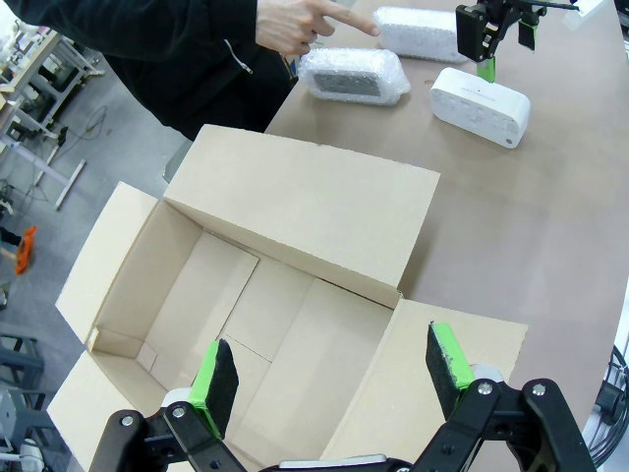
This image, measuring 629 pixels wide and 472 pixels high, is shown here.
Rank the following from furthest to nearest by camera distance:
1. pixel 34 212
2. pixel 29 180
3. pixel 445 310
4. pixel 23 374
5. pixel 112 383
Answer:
pixel 29 180 > pixel 34 212 > pixel 23 374 > pixel 112 383 > pixel 445 310

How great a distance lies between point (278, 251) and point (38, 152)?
429.5 cm

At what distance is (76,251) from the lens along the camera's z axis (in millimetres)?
2125

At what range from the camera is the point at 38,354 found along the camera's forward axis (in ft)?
6.287

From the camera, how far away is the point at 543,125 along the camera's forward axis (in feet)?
1.385

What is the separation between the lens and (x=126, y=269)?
0.456 meters

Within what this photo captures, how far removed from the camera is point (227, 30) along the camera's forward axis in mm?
394

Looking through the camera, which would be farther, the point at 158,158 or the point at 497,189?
the point at 158,158

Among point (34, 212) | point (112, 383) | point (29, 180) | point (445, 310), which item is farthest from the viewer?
point (29, 180)

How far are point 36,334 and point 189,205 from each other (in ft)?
8.378

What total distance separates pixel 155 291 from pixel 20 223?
349.4cm

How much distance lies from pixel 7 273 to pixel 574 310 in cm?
389.0

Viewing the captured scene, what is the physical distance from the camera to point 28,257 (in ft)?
7.616

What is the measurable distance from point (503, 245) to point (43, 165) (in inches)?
123.96

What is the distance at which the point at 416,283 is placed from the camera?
411 mm

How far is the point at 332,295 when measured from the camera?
43.4cm

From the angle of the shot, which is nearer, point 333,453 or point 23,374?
point 333,453

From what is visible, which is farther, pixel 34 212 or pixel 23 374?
pixel 34 212

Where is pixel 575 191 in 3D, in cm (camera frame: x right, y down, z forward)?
(34.3, -6.4, 37.5)

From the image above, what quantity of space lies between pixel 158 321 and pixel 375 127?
0.454 metres

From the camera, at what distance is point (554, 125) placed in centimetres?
41.6

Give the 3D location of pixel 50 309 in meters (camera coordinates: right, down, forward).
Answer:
(-1.878, 0.492, 2.016)

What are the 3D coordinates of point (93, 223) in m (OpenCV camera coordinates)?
(-1.536, -0.116, 2.158)
